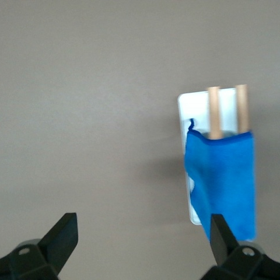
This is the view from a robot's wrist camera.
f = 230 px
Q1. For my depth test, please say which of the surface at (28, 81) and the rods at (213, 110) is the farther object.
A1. the surface at (28, 81)

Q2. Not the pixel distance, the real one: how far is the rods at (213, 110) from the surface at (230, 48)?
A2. roughly 180 mm

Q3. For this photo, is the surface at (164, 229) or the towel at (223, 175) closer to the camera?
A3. the towel at (223, 175)

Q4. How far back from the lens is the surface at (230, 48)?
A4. roughly 375 mm

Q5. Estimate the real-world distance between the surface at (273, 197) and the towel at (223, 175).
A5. roughly 193 mm

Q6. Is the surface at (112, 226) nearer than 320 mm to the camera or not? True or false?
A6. false

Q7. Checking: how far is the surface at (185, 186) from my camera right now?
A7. roughly 417 mm

